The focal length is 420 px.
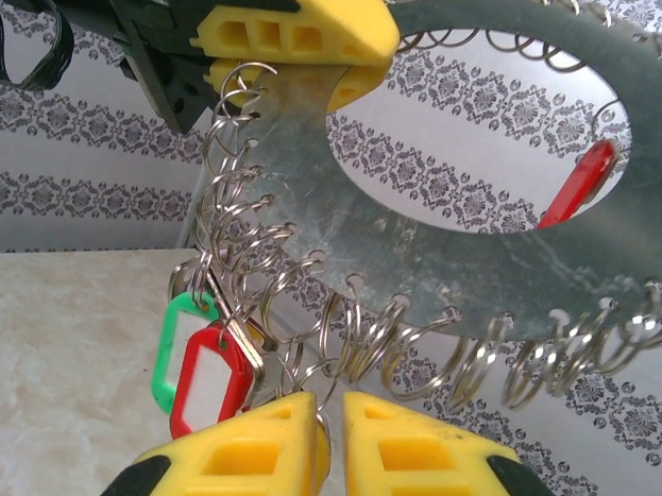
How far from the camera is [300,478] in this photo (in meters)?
0.062

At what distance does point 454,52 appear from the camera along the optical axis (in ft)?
1.988

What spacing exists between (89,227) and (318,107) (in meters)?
0.768

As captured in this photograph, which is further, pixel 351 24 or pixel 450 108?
pixel 450 108

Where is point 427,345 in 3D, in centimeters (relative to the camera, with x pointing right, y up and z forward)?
(14.7, -14.9, 63.4)

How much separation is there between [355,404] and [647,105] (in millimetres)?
119

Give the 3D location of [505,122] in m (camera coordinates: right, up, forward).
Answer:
(0.237, 0.170, 0.568)

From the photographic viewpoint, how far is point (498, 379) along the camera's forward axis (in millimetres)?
572

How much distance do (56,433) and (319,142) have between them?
43.6 centimetres

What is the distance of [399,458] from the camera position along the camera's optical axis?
0.072 m

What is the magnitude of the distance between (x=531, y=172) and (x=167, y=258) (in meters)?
0.645

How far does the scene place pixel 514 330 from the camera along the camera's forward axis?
0.302ft

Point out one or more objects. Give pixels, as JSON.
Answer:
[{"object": "keys", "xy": [209, 379]}]

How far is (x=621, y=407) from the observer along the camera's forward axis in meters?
0.492

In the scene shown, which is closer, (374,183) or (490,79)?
(490,79)

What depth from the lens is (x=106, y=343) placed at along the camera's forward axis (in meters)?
0.535

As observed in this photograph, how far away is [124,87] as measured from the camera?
2.252ft

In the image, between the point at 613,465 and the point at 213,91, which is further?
the point at 613,465
